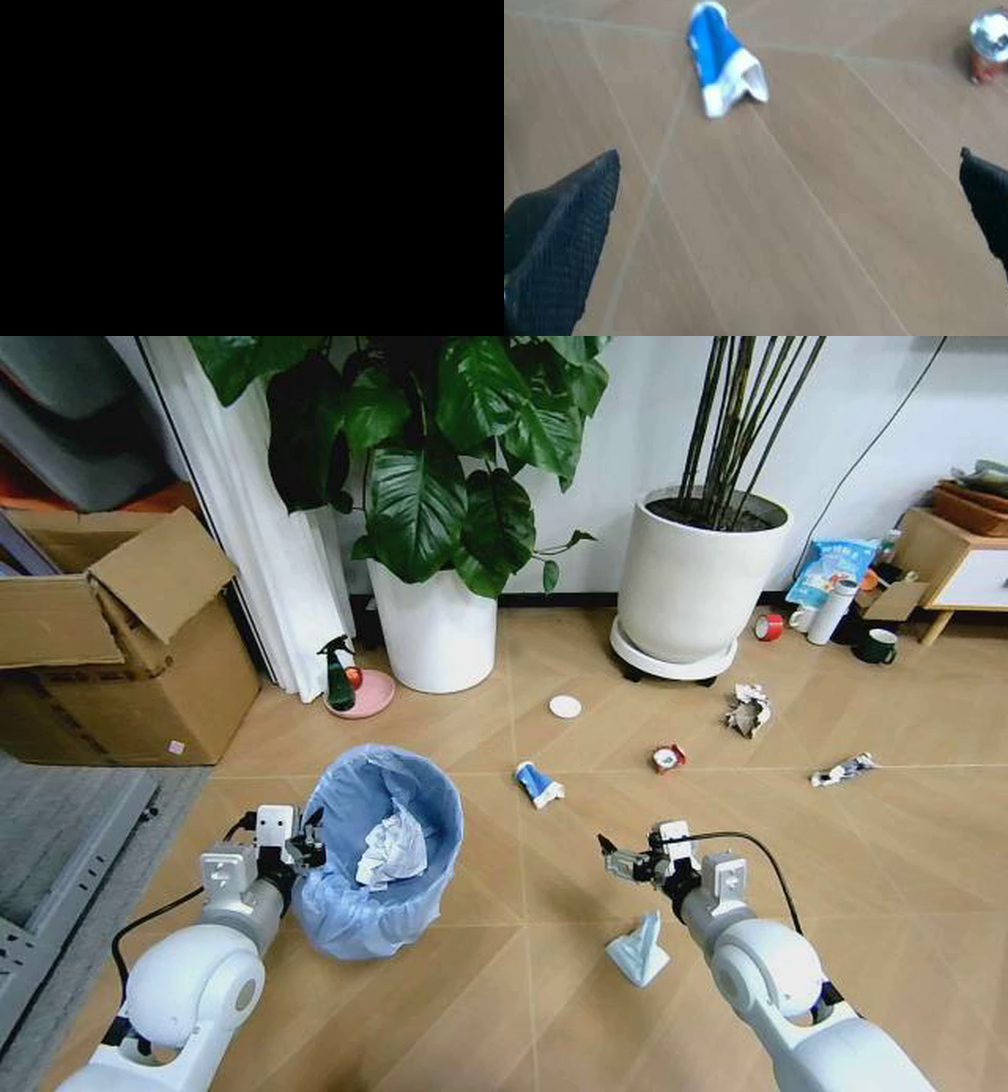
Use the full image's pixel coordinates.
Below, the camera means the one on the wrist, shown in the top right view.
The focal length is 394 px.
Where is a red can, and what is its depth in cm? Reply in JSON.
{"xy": [1002, 43], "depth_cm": 47.1}
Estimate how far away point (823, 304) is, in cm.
38.7
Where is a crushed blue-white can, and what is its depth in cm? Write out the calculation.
Pixel: (724, 71)
Edge pixels: (693, 65), (746, 49)
Size in pixels = sqrt((746 - 693)^2 + (65 - 49)^2) = 55 px
Physical size: about 6.6 cm
Depth = focal length * physical size / size in pixels = 394 * 6.6 / 55 = 47.3 cm
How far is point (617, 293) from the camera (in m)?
0.402
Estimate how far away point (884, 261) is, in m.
0.404
